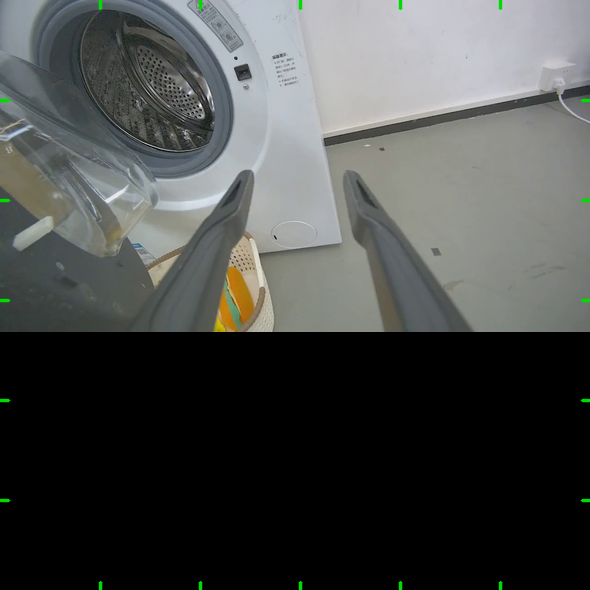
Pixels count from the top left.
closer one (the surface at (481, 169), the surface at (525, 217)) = The surface at (525, 217)
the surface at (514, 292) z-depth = 421 mm
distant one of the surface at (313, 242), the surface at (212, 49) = The surface at (313, 242)
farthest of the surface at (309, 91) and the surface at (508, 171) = The surface at (508, 171)
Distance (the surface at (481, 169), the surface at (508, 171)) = 68 mm
